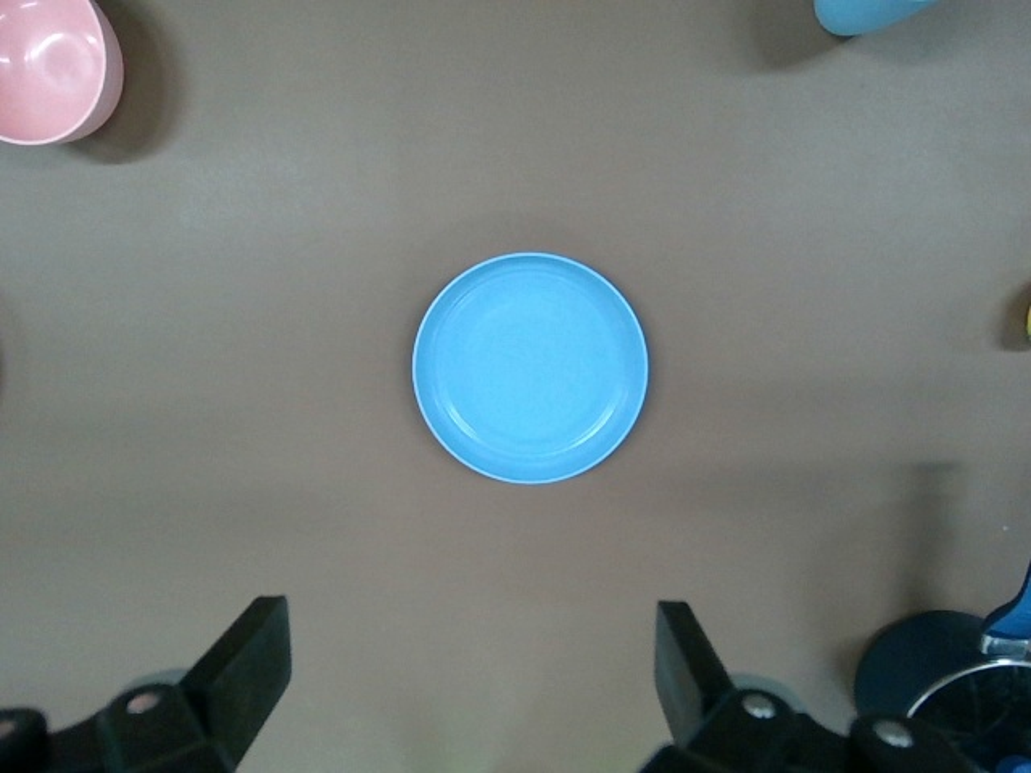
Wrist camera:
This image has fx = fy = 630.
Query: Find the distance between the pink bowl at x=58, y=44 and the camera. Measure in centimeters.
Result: 50 cm.
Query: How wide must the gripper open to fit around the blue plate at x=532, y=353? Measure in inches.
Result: 8 in.
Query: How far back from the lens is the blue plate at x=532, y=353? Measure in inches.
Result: 21 in.
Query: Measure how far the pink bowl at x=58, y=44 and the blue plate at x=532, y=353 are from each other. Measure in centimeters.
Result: 46 cm.
